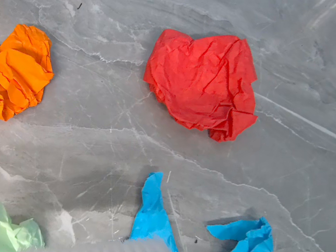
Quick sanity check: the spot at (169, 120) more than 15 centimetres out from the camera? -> yes
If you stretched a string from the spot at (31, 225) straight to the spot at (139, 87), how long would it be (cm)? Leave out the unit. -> 17.1
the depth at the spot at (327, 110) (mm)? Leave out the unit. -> 329
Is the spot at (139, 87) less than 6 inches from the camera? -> no
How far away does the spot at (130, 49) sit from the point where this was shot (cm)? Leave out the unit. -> 29.3
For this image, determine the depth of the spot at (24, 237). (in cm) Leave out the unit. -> 16.5
